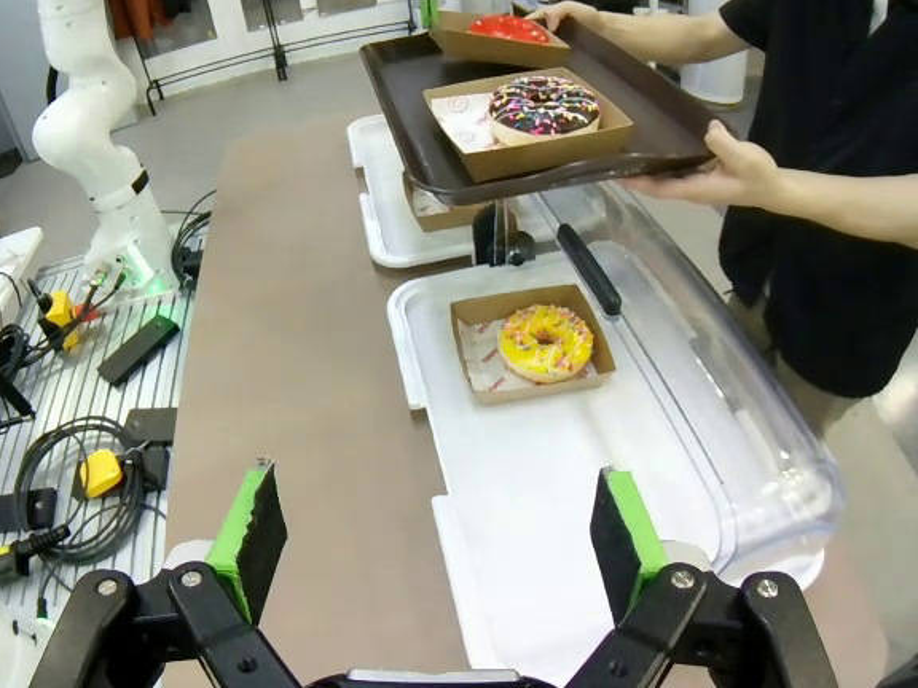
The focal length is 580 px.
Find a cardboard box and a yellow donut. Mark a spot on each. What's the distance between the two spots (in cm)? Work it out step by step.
Cardboard box: pixel (494, 306), depth ≈ 62.0 cm
Yellow donut: pixel (544, 341), depth ≈ 56.7 cm
Offset across the image ≈ 5.6 cm
Depth offset = 62.0 − 56.7 = 5.3 cm
Total distance = √(offset across the image² + depth offset²) = √(5.6² + 5.3²) = 7.7 cm
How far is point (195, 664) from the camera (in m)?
0.397
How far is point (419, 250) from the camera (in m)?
0.720
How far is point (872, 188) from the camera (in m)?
0.362
